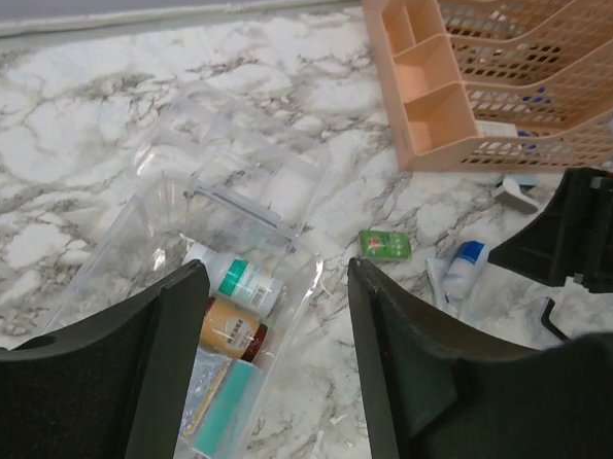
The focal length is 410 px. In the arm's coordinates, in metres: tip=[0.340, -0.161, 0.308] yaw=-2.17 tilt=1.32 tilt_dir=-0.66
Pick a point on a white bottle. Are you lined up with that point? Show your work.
White bottle: at (249, 286)
Going straight down, the gripper lands at: (222, 350)
Offset right in the picture ≈ 0.021 m
Offset up in the picture ≈ 0.059 m
Picture right, in the arm's axes = (cos(yaw), sin(yaw)) = (cos(-2.17), sin(-2.17)) = (-0.564, -0.826)
Picture up, in the arm's axes = (-sin(yaw), cos(yaw)) = (0.826, -0.564)
Move = offset right × picture right + offset up × picture up = 0.021 × (-0.564, -0.826) + 0.059 × (0.826, -0.564) = (0.037, -0.051) m
Goal = tip + move = (0.340, -0.161) + (0.037, -0.051) = (0.377, -0.212) m
Distance to move = √(0.037² + (-0.051)²) = 0.063 m
Lined up (within 0.02 m)? 0.063 ≥ 0.02, so no
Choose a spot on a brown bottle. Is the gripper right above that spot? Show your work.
Brown bottle: at (229, 330)
Going straight down, the gripper lands at: (222, 350)
Offset right in the picture ≈ 0.005 m
Offset up in the picture ≈ 0.016 m
Picture right, in the arm's axes = (cos(yaw), sin(yaw)) = (cos(-2.17), sin(-2.17)) = (-0.564, -0.826)
Picture up, in the arm's axes = (-sin(yaw), cos(yaw)) = (0.826, -0.564)
Move = offset right × picture right + offset up × picture up = 0.005 × (-0.564, -0.826) + 0.016 × (0.826, -0.564) = (0.010, -0.013) m
Goal = tip + move = (0.340, -0.161) + (0.010, -0.013) = (0.350, -0.174) m
Distance to move = √(0.010² + (-0.013)²) = 0.016 m
Lined up (within 0.02 m)? 0.016 < 0.02, so yes
